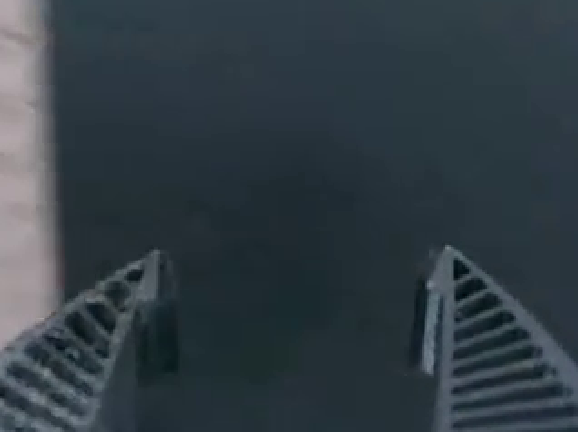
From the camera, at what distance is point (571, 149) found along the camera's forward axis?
1.038 ft

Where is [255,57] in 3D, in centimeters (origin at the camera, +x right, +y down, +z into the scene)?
(-1.4, -6.5, 33.4)

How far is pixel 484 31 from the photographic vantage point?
0.356 m

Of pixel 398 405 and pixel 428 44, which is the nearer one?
pixel 398 405

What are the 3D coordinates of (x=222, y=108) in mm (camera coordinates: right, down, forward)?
(-25, -41, 314)

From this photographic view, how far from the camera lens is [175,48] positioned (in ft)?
1.093

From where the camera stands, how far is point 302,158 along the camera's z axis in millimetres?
301

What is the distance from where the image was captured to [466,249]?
283mm

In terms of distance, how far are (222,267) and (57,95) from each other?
4.01 inches

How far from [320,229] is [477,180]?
0.206ft

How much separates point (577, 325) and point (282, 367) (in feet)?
0.307

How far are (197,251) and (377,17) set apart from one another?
0.148 m

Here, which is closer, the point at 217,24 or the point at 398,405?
the point at 398,405

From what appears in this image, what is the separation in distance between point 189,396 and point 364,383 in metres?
0.051

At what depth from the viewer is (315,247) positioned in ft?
0.906

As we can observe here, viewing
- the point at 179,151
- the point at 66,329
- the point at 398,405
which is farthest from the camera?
the point at 179,151

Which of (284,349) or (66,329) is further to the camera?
(284,349)

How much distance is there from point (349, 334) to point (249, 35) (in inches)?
5.73

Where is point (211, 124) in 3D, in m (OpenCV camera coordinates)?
(-0.029, -0.034, 0.308)

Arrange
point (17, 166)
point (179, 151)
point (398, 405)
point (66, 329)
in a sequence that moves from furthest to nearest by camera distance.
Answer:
point (179, 151) > point (398, 405) > point (17, 166) > point (66, 329)

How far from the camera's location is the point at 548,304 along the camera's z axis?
272 mm

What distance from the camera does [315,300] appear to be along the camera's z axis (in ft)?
0.863

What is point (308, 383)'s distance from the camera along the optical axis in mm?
246
